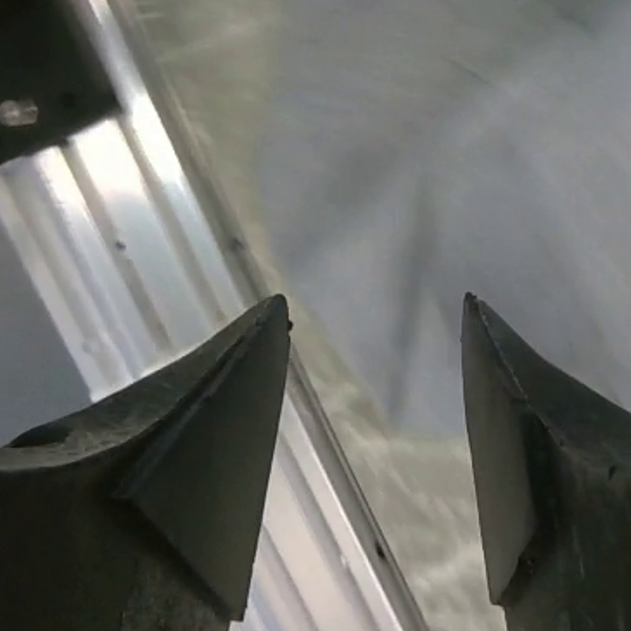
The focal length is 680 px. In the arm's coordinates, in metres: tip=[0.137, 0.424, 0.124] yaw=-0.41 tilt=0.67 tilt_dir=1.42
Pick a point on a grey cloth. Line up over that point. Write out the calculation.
Grey cloth: pixel (611, 97)
Going straight down, the gripper lands at: (442, 213)
Error right in the image ≈ 0.057 m
Error up in the image ≈ 0.042 m
Image right, in the arm's axes = (cos(yaw), sin(yaw)) = (cos(-0.41), sin(-0.41)) = (0.917, -0.399)
Image up, in the arm's axes = (-sin(yaw), cos(yaw)) = (0.399, 0.917)
Move = error right * image right + error up * image up = 0.057 * (0.917, -0.399) + 0.042 * (0.399, 0.917) = (0.069, 0.016) m
Goal = tip + move = (0.137, 0.424) + (0.069, 0.016) = (0.206, 0.440) m
Length of the move = sqrt(0.069^2 + 0.016^2) = 0.071 m
Lined up before moving (within 0.02 m)? 0.071 >= 0.02, so no
